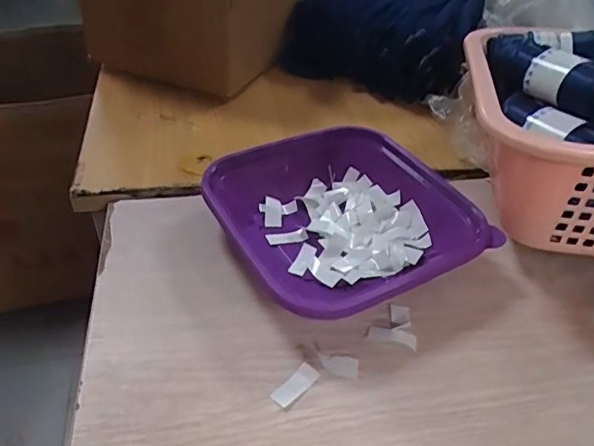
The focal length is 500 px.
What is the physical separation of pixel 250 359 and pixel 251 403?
0.031 m

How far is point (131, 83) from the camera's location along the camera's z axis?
0.575m

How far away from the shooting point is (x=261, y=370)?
320mm

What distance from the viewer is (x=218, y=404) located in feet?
0.988

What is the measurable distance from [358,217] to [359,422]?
18.0cm

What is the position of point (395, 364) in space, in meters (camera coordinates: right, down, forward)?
(0.065, 0.093, 0.330)

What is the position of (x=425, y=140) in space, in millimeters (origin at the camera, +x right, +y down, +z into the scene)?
(139, -89, 536)

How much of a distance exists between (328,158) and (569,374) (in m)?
0.252

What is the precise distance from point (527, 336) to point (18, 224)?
0.980 metres

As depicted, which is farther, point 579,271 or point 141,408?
point 579,271

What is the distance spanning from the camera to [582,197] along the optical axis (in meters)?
0.328

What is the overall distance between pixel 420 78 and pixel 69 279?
96.6 centimetres

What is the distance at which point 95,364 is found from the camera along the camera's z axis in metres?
0.311

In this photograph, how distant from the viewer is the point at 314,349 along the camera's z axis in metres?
0.335

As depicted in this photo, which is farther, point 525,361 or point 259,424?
point 525,361

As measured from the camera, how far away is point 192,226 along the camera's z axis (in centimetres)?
41.0

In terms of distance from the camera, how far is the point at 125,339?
326mm

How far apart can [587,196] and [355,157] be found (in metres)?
0.192

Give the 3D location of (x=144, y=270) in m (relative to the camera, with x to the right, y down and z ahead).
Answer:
(-0.114, 0.036, 0.374)

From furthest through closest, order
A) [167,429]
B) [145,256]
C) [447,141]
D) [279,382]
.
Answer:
[447,141] > [145,256] > [279,382] > [167,429]

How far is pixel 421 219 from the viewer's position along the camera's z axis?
41.7 centimetres

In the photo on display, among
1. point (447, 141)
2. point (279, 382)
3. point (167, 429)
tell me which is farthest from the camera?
point (447, 141)

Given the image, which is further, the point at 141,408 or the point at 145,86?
the point at 145,86
